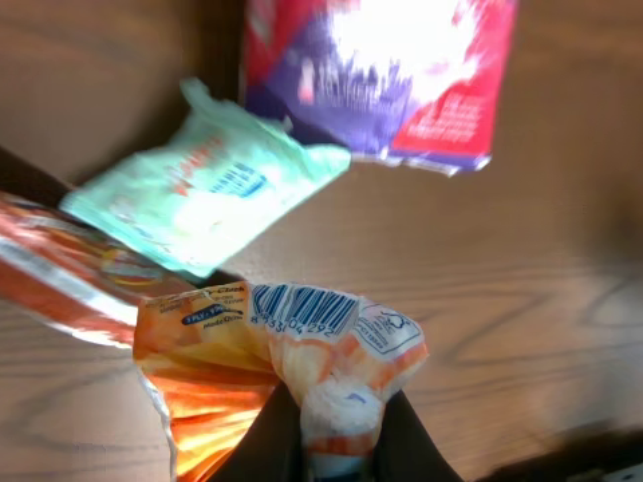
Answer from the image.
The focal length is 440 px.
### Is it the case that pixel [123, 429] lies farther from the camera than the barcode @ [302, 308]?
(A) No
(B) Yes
B

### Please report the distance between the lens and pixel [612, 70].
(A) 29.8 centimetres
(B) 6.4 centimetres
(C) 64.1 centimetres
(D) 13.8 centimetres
A

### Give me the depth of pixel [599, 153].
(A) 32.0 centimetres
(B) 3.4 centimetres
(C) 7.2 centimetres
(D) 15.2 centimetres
A

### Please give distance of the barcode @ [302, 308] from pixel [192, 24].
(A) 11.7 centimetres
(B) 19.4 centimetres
B

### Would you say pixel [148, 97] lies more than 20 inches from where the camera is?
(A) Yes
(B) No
B

